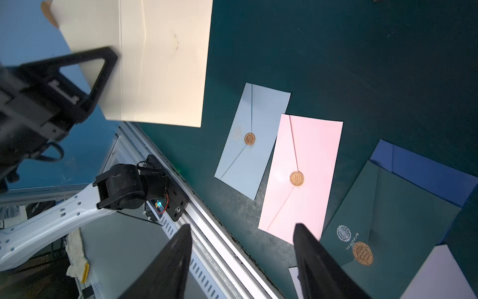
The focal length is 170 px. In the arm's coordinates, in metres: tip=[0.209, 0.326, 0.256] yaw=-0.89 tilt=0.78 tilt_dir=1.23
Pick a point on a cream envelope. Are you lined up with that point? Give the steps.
Cream envelope: at (155, 64)
Spot straight below the gripper: (301, 192)
Error right in the image ≈ -0.133 m
Error up in the image ≈ 0.152 m
Image right, in the arm's axes = (cos(yaw), sin(yaw)) = (cos(-0.89), sin(-0.89)) = (0.629, -0.777)
Image up, in the arm's axes = (-sin(yaw), cos(yaw)) = (0.777, 0.629)
Move = error right × image right + error up × image up = -0.133 × (0.629, -0.777) + 0.152 × (0.777, 0.629) = (0.034, 0.199) m
Goal = tip + move = (0.209, 0.326) + (0.034, 0.199) = (0.243, 0.525) m
Length of the move = √(0.034² + 0.199²) = 0.202 m
Lined up (within 0.02 m)? 0.202 ≥ 0.02, so no
